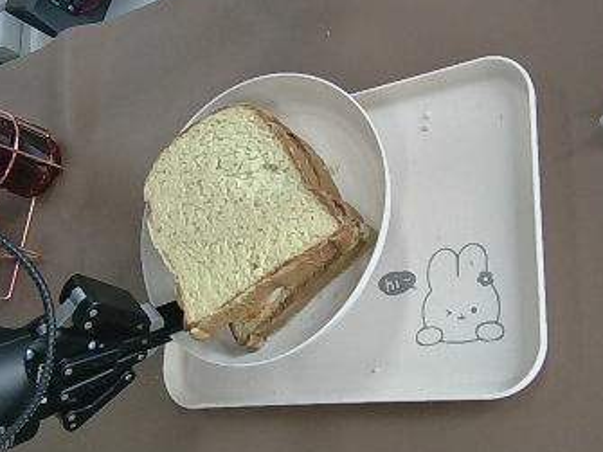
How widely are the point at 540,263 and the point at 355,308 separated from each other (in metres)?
0.135

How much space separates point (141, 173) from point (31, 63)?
0.818 ft

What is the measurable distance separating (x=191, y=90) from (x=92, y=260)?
0.581 feet

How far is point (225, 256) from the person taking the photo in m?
0.540

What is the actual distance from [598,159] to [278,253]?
201mm

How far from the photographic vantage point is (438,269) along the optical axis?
536mm

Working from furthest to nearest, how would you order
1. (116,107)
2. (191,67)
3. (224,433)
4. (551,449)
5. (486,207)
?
(116,107)
(191,67)
(224,433)
(486,207)
(551,449)

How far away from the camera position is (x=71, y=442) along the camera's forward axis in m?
0.709

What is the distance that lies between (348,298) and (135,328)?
0.438ft

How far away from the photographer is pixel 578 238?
0.487 m

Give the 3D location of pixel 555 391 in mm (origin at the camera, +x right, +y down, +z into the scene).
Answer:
(145, 94, 472)

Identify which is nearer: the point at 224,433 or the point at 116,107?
the point at 224,433

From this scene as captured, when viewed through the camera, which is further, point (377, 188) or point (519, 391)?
point (377, 188)

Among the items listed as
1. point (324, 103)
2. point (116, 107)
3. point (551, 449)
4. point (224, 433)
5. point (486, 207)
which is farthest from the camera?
point (116, 107)

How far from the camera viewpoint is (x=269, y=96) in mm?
596

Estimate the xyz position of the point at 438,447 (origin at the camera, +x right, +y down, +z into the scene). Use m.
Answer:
(0.084, 0.135, 0.506)

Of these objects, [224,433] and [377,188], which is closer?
[377,188]

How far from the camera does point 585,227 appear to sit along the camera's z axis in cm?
48.7

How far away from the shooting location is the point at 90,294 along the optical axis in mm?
477

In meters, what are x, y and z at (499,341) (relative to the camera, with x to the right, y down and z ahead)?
(0.119, 0.069, 0.499)

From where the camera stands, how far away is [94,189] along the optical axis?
77.8 cm

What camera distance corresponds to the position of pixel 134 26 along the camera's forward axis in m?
0.805

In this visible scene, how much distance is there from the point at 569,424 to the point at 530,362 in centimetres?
4.0
